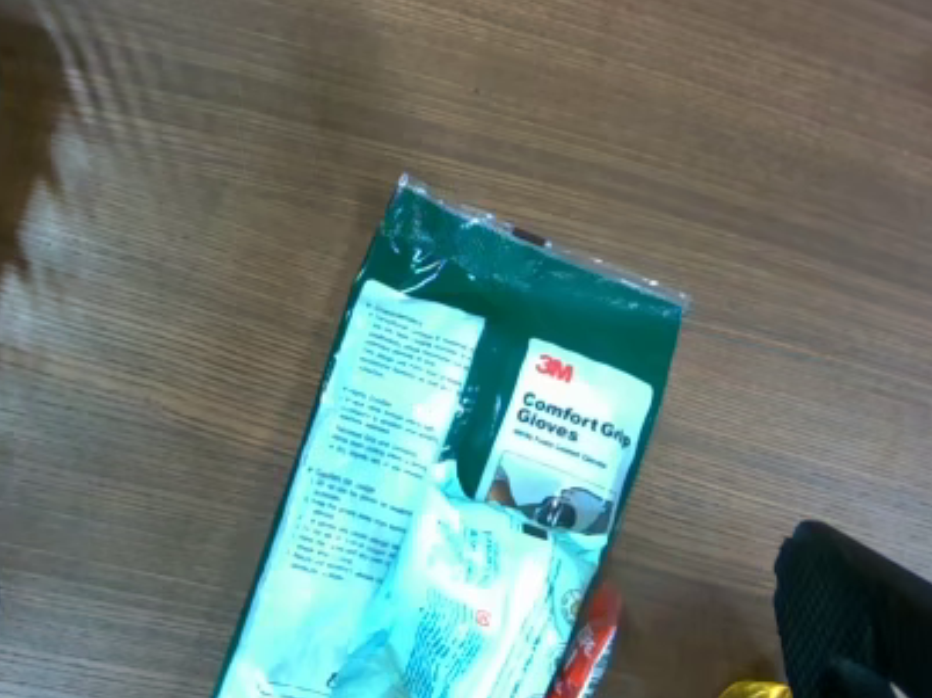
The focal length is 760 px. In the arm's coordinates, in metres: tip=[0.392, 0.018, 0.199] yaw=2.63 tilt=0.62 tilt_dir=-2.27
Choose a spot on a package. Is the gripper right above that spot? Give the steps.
Package: pixel (494, 374)
Where the gripper would land: (320, 466)
Offset right in the picture: about 0.069 m
Offset up in the picture: about 0.036 m
Picture right, in the arm's axes = (cos(yaw), sin(yaw)) = (cos(2.63), sin(2.63)) = (-0.872, 0.490)
Picture up, in the arm's axes = (-sin(yaw), cos(yaw)) = (-0.490, -0.872)
Move = offset right * picture right + offset up * picture up = 0.069 * (-0.872, 0.490) + 0.036 * (-0.490, -0.872) = (-0.078, 0.002) m
Target = tip + move = (0.392, 0.018) + (-0.078, 0.002) = (0.314, 0.020) m
Length of the move = sqrt((-0.078)^2 + 0.002^2) = 0.078 m
Lined up (within 0.02 m)? 0.078 >= 0.02, so no
